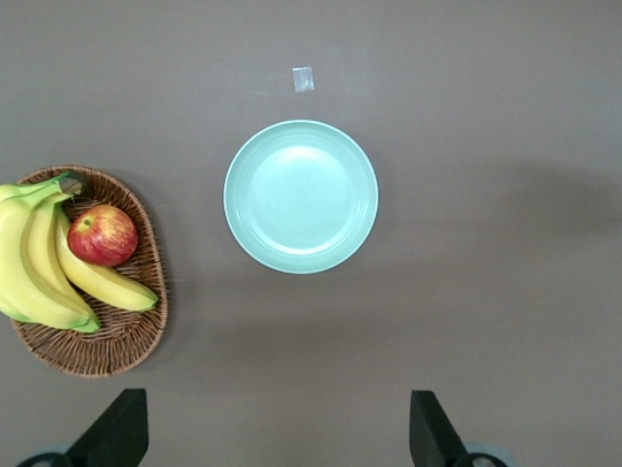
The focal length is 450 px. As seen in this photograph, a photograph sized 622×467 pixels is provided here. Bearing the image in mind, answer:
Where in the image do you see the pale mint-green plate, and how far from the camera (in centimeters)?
(301, 194), 59.0 centimeters

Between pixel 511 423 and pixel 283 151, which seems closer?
pixel 283 151

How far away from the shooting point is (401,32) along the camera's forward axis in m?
0.572

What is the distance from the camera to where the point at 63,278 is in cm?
54.0

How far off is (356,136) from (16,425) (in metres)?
0.626

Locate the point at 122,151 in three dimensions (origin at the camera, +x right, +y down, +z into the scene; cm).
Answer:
(-24.7, -10.8, 57.9)

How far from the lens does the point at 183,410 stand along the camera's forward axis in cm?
63.3

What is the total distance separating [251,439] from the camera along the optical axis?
0.643m

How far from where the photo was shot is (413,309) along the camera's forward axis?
62.5 cm

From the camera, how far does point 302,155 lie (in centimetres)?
58.3

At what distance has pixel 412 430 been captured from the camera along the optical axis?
14.7 centimetres

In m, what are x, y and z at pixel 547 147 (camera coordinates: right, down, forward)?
(0.320, -0.116, 0.600)

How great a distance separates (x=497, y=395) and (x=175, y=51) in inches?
25.63

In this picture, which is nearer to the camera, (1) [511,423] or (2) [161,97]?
(2) [161,97]

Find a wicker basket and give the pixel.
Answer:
(110,353)

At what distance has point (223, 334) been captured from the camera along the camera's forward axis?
619 mm

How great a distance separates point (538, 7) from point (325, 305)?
0.482 meters

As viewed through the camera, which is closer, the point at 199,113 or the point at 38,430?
the point at 199,113

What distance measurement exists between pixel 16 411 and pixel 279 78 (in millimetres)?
590
